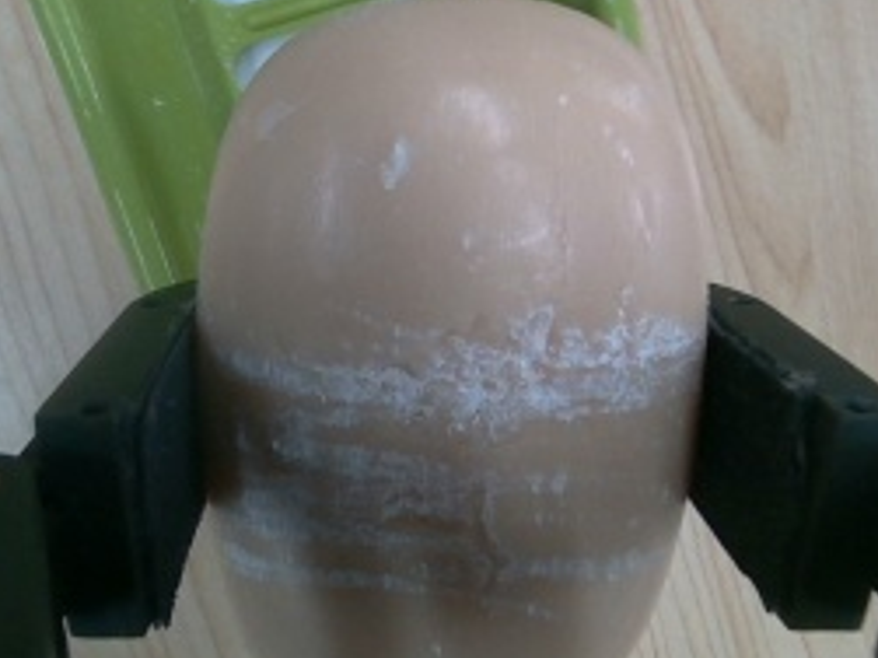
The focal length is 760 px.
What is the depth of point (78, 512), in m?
0.066
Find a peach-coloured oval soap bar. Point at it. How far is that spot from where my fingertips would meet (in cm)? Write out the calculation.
Where the fingertips would meet: pixel (457, 355), depth: about 11.2 cm
Peach-coloured oval soap bar: pixel (452, 292), depth: about 6.4 cm
Ahead = object depth - fingertip depth = 6.4 - 11.2 = -4.8 cm
Right of the fingertips: about -0.4 cm
Down from the fingertips: about -0.8 cm
Straight-line distance = sqrt(ahead^2 + right^2 + down^2) = sqrt((-4.8)^2 + (-0.4)^2 + (-0.8)^2) = 4.9 cm
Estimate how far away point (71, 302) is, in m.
0.160
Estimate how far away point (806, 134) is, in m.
0.170
